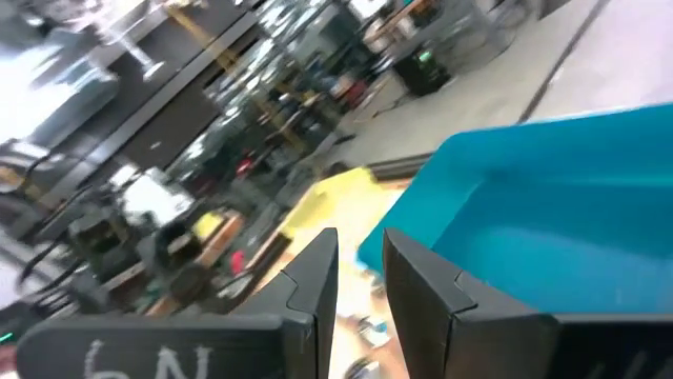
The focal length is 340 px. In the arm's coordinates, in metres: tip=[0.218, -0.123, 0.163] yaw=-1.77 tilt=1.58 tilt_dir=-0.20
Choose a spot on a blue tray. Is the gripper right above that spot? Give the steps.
Blue tray: pixel (536, 200)
Going straight down, the gripper lands: below the image
Gap right in the image ≈ 0.080 m
Gap up in the image ≈ 0.185 m
Image right, in the arm's axes = (cos(yaw), sin(yaw)) = (cos(-1.77), sin(-1.77)) = (-0.198, -0.980)
Image up, in the arm's axes = (-sin(yaw), cos(yaw)) = (0.980, -0.198)
Move = gap right × image right + gap up × image up = 0.080 × (-0.198, -0.980) + 0.185 × (0.980, -0.198) = (0.165, -0.115) m
Target = tip + move = (0.218, -0.123) + (0.165, -0.115) = (0.383, -0.238) m
Length of the move = √(0.165² + (-0.115)²) = 0.201 m
Lined up (within 0.02 m)? 0.201 ≥ 0.02, so no
